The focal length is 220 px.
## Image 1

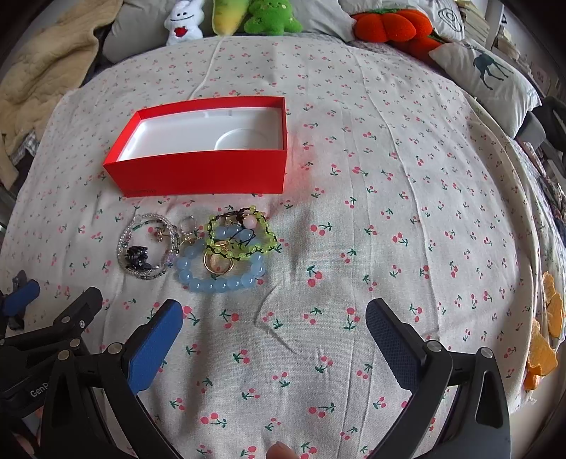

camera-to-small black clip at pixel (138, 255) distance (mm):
163
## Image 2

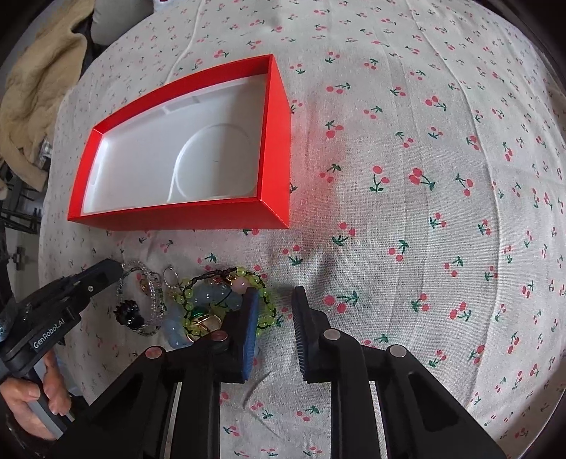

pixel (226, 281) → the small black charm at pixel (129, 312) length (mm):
98
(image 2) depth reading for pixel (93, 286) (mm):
133
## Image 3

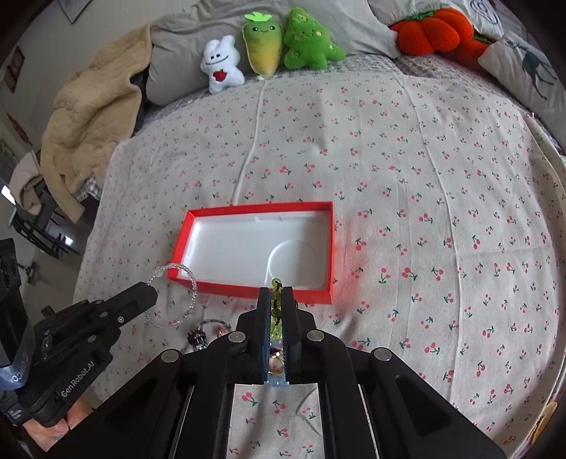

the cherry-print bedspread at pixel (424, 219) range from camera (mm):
221
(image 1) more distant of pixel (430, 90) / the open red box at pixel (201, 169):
pixel (430, 90)
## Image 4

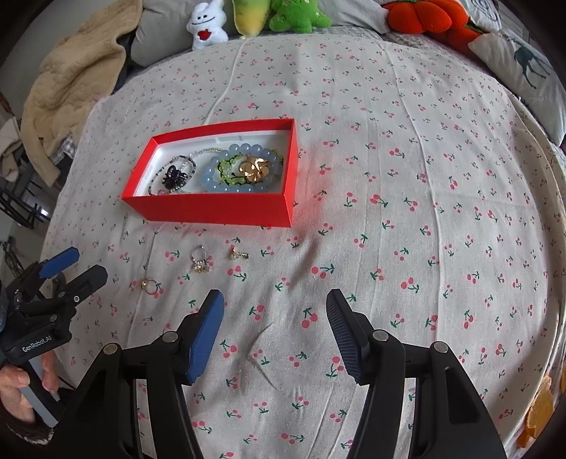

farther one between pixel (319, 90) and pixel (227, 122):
pixel (319, 90)
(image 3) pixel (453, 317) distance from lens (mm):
162
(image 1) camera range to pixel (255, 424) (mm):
115
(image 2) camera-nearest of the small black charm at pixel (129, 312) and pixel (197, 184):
pixel (197, 184)
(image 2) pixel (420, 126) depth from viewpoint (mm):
114
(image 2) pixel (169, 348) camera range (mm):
140
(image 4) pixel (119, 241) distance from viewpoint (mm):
235
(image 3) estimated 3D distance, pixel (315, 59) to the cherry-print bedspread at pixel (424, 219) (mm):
498
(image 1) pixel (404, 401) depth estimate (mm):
116
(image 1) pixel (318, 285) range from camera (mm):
168
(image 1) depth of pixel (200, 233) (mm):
189
